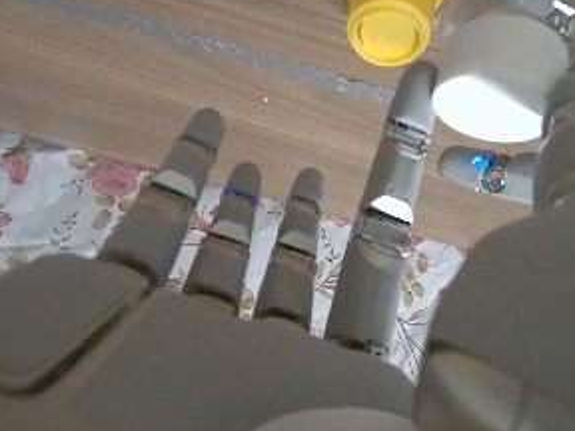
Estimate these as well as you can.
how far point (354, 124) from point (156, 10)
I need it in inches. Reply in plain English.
Around 6.6 in.
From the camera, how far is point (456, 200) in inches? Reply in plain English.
18.1 in from the camera.
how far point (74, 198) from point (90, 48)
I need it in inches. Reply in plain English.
That's roughly 9.3 in.
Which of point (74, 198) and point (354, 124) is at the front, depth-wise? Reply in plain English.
I'd say point (354, 124).
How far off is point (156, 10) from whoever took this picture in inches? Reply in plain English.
12.0 in from the camera.
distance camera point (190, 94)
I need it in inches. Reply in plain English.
About 15.3 in.
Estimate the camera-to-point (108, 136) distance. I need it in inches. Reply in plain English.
The camera is 19.5 in from point (108, 136).
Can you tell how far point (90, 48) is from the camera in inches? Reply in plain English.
The depth is 14.1 in.
